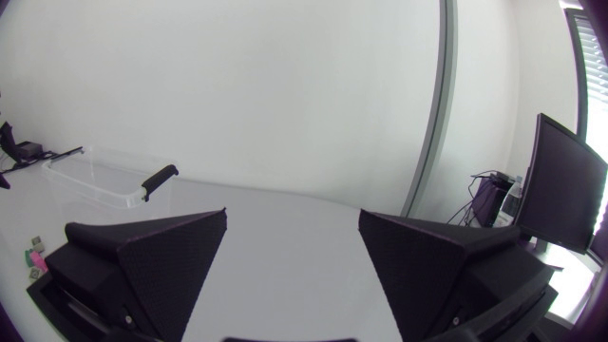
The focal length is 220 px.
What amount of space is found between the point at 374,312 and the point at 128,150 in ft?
2.95

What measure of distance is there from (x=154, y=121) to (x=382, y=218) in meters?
0.78

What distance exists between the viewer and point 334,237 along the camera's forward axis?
0.55 meters

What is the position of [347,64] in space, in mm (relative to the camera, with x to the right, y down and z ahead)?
(184, -340, 699)

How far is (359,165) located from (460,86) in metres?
0.73

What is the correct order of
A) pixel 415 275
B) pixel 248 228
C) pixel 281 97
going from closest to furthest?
1. pixel 415 275
2. pixel 248 228
3. pixel 281 97

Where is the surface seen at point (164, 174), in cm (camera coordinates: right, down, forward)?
(-21.5, 2.3, 31.0)

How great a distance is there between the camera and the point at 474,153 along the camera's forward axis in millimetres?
975

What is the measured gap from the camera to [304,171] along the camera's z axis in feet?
2.58

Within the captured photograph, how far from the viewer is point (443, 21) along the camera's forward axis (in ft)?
1.59

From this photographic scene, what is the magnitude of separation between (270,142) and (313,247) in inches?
15.23

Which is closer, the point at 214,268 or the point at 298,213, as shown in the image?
the point at 214,268

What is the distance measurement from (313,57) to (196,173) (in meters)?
0.57

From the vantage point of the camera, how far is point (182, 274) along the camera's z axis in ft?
0.19

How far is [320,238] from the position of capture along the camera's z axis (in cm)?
52.8

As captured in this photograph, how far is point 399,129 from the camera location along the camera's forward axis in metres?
0.81

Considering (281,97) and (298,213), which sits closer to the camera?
(298,213)

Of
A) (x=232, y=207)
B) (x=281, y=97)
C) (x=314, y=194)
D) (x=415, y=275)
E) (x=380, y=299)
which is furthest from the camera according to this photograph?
(x=314, y=194)

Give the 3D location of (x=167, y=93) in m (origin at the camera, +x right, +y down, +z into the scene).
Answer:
(-0.434, -0.226, 0.619)

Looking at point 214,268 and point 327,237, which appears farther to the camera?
point 327,237

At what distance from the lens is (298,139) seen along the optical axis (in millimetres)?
749

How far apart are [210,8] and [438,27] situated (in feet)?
3.18

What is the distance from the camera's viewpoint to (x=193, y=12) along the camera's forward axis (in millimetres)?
550
